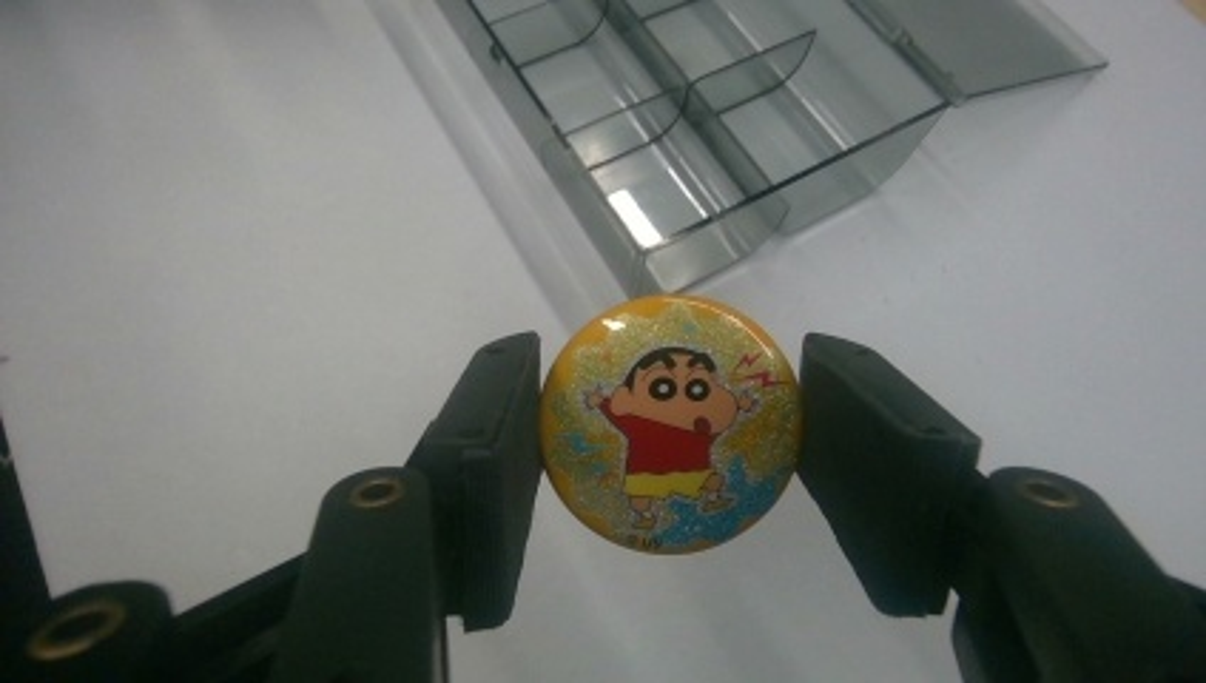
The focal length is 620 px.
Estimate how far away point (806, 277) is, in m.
0.225
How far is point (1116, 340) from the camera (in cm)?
22.4
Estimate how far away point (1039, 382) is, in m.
0.215
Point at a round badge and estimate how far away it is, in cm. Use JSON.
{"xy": [672, 416], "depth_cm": 8.4}
